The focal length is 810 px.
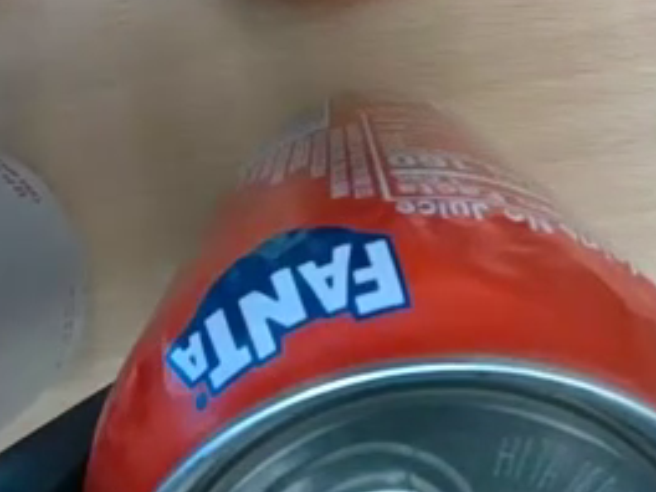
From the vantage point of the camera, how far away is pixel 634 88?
17.3 centimetres

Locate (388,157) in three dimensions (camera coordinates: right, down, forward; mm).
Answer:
(7, -10, 96)

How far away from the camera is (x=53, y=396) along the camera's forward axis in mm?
190

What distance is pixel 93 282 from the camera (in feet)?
0.607

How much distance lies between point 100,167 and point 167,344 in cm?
11.8

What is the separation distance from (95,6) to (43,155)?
35 mm

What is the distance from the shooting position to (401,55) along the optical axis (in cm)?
17.4

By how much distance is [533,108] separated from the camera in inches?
6.88

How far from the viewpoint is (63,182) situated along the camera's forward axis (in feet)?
0.596

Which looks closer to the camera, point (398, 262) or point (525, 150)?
point (398, 262)

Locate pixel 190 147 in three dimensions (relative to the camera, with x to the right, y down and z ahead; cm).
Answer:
(-3.1, -2.2, 17.9)

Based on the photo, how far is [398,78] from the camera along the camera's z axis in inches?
6.87

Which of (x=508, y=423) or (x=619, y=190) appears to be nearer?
(x=508, y=423)

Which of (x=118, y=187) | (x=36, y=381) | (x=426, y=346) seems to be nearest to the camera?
(x=426, y=346)

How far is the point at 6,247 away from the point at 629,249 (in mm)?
130

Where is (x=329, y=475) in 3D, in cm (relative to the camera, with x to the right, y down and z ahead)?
(0.0, 1.8, 6.3)

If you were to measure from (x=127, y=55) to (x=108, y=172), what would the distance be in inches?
1.02

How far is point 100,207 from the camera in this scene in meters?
0.182

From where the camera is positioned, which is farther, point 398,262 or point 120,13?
point 120,13

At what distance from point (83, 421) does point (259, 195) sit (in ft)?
0.111

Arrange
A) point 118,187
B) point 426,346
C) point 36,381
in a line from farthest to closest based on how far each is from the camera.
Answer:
1. point 118,187
2. point 36,381
3. point 426,346

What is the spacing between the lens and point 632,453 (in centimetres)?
6.3

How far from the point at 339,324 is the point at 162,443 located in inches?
0.69
